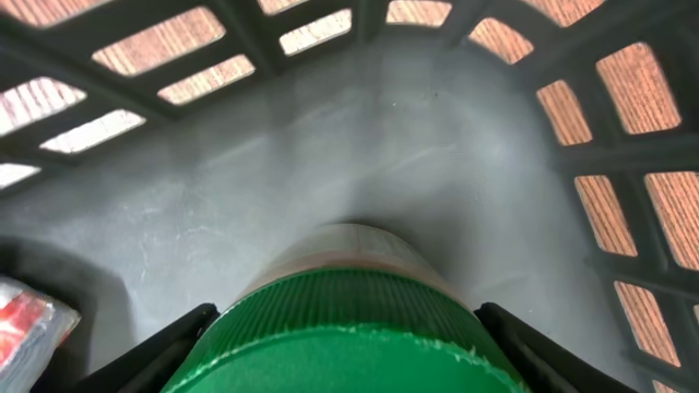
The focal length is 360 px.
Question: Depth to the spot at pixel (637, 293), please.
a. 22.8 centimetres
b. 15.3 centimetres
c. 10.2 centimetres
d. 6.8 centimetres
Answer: c. 10.2 centimetres

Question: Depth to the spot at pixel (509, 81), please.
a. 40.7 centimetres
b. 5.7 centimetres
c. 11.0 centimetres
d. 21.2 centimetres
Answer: c. 11.0 centimetres

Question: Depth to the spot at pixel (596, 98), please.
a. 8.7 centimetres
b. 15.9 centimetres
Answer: a. 8.7 centimetres

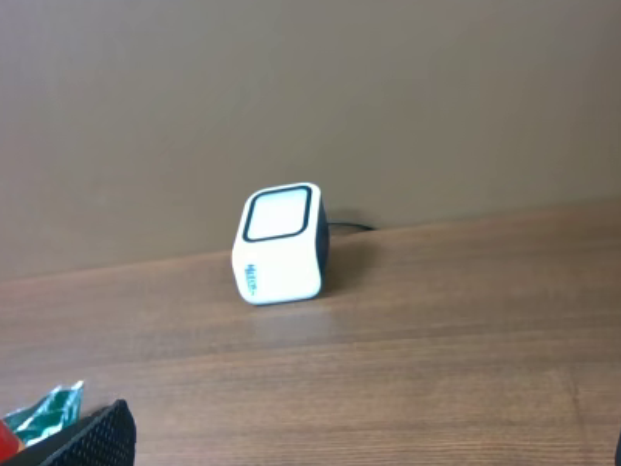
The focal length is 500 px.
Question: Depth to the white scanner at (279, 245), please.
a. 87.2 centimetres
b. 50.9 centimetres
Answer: b. 50.9 centimetres

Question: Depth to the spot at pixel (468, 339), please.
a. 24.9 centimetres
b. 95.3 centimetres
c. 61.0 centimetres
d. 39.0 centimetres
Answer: d. 39.0 centimetres

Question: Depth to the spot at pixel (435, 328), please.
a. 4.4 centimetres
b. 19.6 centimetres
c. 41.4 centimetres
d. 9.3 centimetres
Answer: c. 41.4 centimetres

